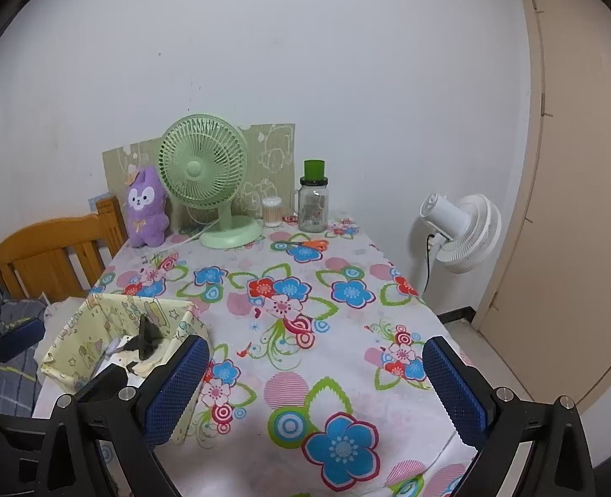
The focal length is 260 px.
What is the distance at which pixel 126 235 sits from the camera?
27.06 inches

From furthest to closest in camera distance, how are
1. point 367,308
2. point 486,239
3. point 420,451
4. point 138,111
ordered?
point 486,239 > point 138,111 > point 367,308 > point 420,451

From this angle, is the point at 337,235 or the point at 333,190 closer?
the point at 337,235

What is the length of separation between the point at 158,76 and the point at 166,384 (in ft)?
2.55

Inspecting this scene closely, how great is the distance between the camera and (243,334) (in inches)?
14.65

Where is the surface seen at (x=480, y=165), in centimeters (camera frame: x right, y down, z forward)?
(70.1, -35.0, 83.3)

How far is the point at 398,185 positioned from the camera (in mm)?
823

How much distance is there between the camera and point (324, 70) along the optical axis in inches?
23.82

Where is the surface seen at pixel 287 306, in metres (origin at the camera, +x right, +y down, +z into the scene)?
(-0.031, 0.098, 0.430)

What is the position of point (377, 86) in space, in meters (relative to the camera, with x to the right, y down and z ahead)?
(0.211, -0.489, 0.648)

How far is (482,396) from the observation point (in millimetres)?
59

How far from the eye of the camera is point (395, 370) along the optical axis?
1.013 ft

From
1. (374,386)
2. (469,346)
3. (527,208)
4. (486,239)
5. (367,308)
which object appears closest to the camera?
(374,386)

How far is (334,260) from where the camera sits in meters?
0.56

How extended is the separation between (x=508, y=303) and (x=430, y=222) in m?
0.77

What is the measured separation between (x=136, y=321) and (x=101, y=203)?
1.736ft

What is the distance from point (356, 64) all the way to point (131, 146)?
0.69 meters

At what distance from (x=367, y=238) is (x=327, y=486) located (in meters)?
0.57

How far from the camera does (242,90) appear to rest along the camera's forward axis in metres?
0.60

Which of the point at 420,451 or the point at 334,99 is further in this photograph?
the point at 334,99

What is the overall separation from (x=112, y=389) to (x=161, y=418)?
60 millimetres

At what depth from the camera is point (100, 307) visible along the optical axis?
300mm
